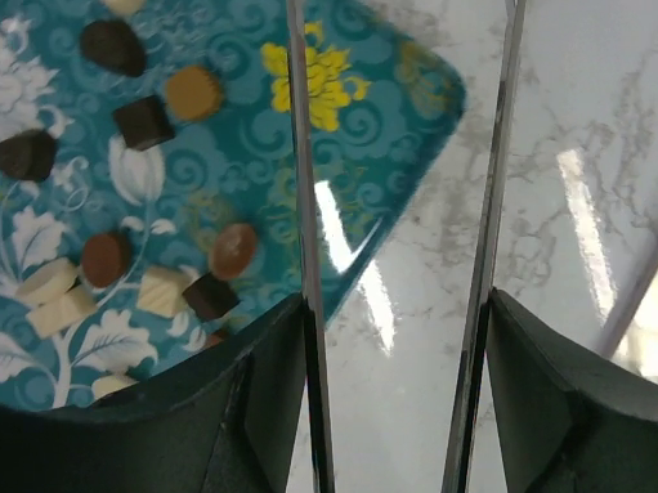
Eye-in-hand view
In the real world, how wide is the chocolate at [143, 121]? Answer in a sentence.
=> The span of the chocolate at [143, 121] from edge to edge is 2.8 cm.
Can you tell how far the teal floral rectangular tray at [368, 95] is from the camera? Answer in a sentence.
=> From the viewpoint of this photo, the teal floral rectangular tray at [368, 95] is 29.7 cm away.
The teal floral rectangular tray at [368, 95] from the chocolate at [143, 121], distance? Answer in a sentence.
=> Measured point to point, the teal floral rectangular tray at [368, 95] and the chocolate at [143, 121] are 13.2 cm apart.
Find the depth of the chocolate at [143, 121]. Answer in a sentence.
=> The camera is separated from the chocolate at [143, 121] by 29.1 cm.
